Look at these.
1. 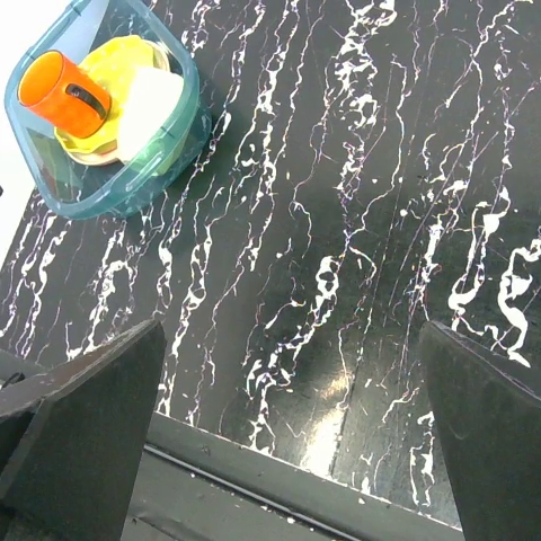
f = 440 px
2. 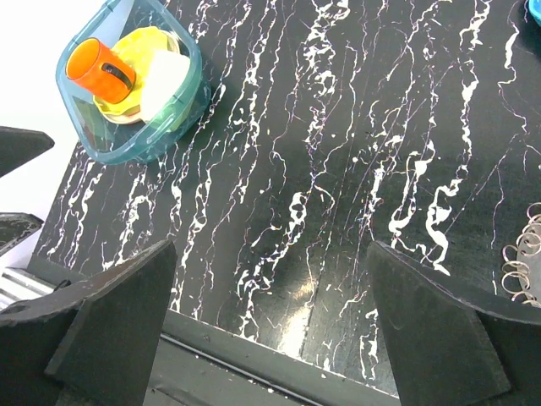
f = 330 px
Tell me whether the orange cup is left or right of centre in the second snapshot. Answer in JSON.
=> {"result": "left"}
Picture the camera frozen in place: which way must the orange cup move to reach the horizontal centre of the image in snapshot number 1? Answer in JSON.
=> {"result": "right"}
